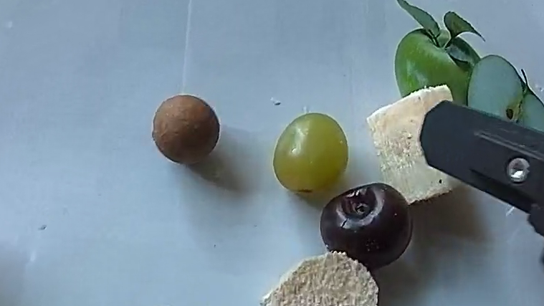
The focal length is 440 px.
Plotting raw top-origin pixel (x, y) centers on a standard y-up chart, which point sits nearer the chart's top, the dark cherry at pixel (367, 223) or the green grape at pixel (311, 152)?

The dark cherry

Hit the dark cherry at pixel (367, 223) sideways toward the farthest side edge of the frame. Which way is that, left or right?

Left

